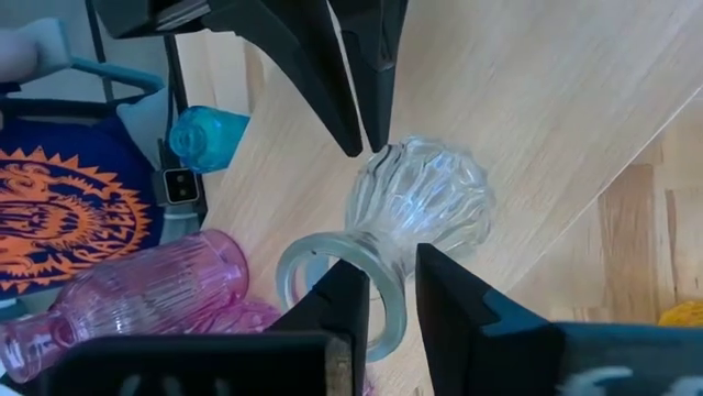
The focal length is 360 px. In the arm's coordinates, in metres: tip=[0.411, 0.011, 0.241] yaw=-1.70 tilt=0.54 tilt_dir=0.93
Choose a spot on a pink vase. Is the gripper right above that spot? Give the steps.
Pink vase: at (152, 292)
Where the gripper would land: (461, 215)
Gap right in the picture ≈ -0.161 m
Gap up in the picture ≈ -0.048 m
Picture right, in the arm's axes = (cos(yaw), sin(yaw)) = (cos(-1.70), sin(-1.70)) = (-0.129, -0.992)
Picture up, in the arm's axes = (-sin(yaw), cos(yaw)) = (0.992, -0.129)
Move = gap right * picture right + gap up * picture up = -0.161 * (-0.129, -0.992) + (-0.048) * (0.992, -0.129) = (-0.027, 0.166) m
New position = tip + move = (0.411, 0.011) + (-0.027, 0.166) = (0.384, 0.177) m
Distance to move = sqrt((-0.027)^2 + 0.166^2) = 0.168 m
Lined up (within 0.02 m)? 0.168 >= 0.02, so no
